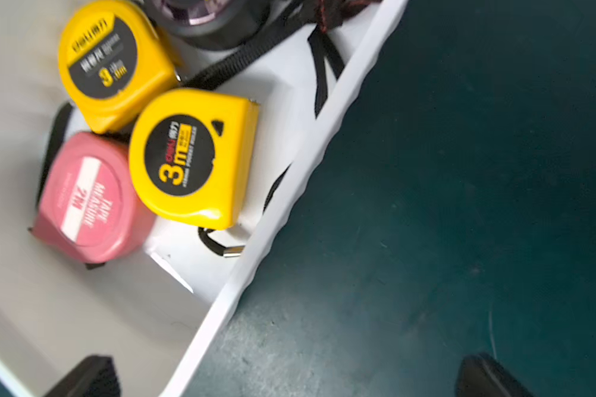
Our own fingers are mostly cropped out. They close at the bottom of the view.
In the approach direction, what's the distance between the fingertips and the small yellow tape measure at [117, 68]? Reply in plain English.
In the gripper's forward direction, the gap from the tips to the small yellow tape measure at [117, 68] measures 12.6 cm.
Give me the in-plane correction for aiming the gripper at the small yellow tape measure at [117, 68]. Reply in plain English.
To aim the arm at the small yellow tape measure at [117, 68], jog it 7.7 cm left and 3.8 cm up.
